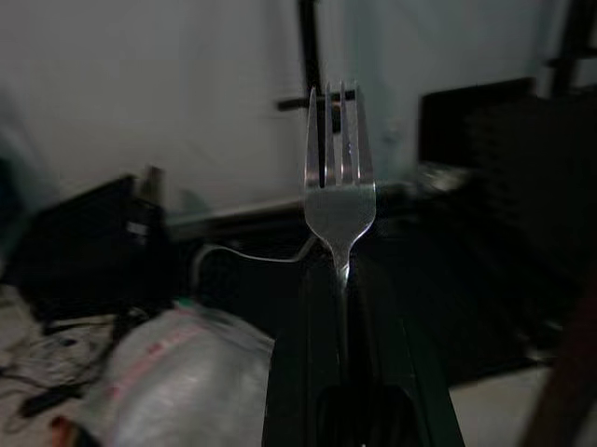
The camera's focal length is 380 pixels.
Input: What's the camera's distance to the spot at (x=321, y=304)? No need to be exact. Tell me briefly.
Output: 84 millimeters.
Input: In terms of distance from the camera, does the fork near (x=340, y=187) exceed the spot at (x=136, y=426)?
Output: nope
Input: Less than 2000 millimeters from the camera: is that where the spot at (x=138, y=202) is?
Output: yep
